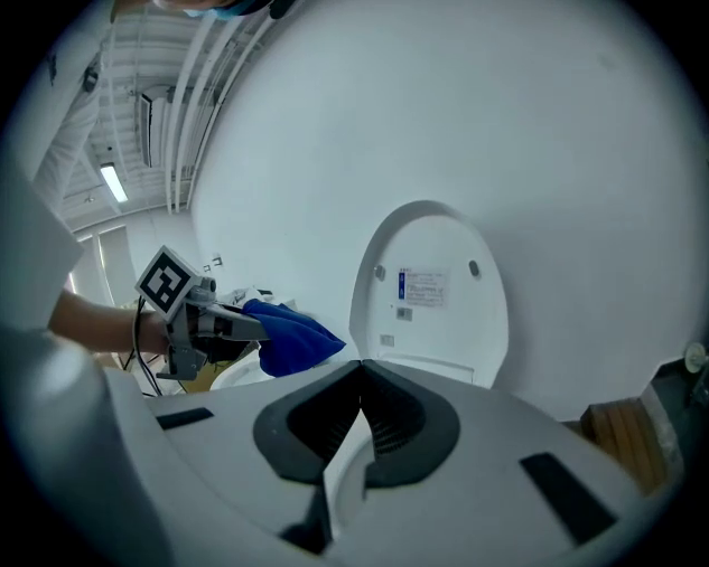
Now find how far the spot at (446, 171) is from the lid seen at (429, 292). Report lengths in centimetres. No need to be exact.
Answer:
Around 37 cm.
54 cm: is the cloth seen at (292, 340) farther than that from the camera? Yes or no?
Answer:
No.
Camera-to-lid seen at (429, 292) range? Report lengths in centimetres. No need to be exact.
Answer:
Around 46 cm.
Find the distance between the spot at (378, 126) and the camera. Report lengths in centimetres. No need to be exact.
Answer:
Around 46 cm.
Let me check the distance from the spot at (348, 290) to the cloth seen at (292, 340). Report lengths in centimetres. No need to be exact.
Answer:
Around 55 cm.
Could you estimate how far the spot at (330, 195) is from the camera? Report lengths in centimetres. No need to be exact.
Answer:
Around 67 cm.
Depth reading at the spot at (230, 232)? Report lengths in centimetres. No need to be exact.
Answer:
Around 142 cm.
